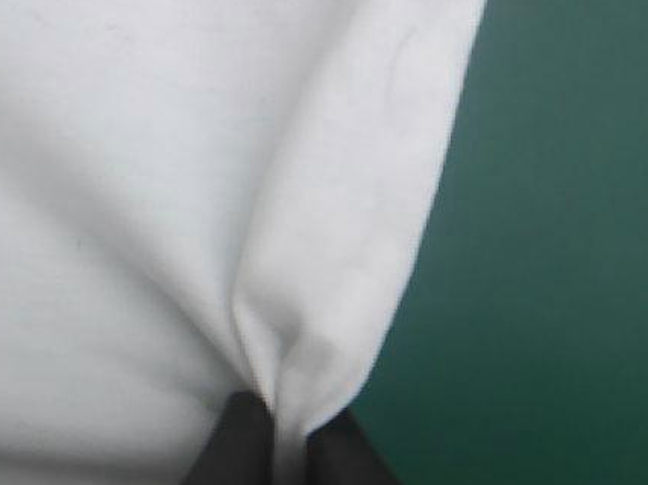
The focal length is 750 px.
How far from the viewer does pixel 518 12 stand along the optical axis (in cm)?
18.4

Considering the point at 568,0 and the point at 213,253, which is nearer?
the point at 213,253

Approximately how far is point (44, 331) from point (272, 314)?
0.040m

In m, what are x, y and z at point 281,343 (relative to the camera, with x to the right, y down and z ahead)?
(-0.006, 0.015, 0.111)

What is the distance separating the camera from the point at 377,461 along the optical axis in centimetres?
9.5

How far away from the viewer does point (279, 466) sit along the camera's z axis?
0.359 feet

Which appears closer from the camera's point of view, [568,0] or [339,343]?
[339,343]

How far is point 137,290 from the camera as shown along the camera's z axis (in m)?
0.120

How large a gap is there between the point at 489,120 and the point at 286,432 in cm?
10.7

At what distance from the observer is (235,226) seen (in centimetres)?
11.6

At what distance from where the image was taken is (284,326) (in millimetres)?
110

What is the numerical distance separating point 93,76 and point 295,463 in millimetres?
67

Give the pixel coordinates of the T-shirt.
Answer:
(64, 149)

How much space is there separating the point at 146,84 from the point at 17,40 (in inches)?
0.83

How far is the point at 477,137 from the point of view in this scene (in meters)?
0.187

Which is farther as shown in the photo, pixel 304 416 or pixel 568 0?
pixel 568 0

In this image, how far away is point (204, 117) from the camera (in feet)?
0.383

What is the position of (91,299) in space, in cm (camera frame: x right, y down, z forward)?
(-3.8, 0.9, 12.0)
